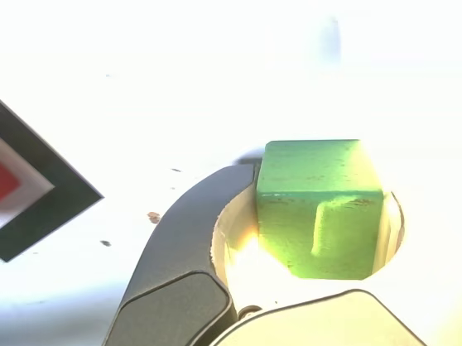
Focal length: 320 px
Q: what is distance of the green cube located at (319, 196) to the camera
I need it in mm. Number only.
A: 97
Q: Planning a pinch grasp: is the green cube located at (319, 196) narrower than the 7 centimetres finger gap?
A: yes
